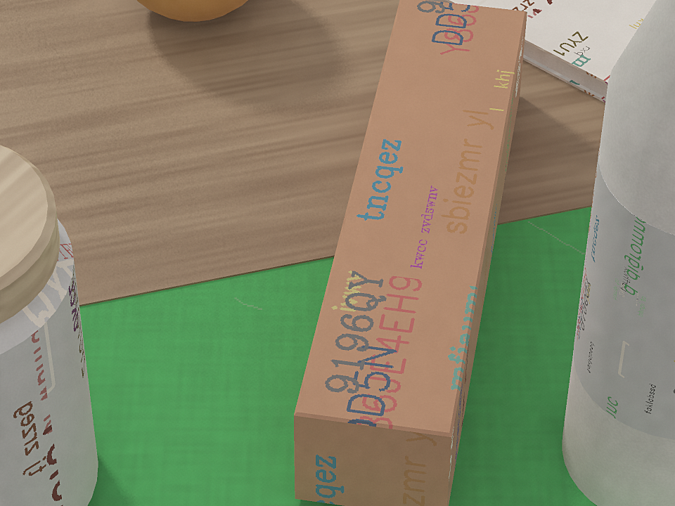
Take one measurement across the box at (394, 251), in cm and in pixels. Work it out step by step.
Physical span ≈ 4.9 cm
Edge pixels: (338, 242), (489, 268)
Span in pixels = √((489 − 338)² + (268 − 242)²) = 153 px
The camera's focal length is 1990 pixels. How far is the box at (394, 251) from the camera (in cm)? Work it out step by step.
Depth = focal length × physical span / span in pixels = 1990 × 4.9 / 153 = 63.7 cm
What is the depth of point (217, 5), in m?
0.727
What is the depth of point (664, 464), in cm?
55.9
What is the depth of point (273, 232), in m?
0.667
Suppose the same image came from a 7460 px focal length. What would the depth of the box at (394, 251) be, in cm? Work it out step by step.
Depth = focal length × physical span / span in pixels = 7460 × 4.9 / 153 = 238.9 cm
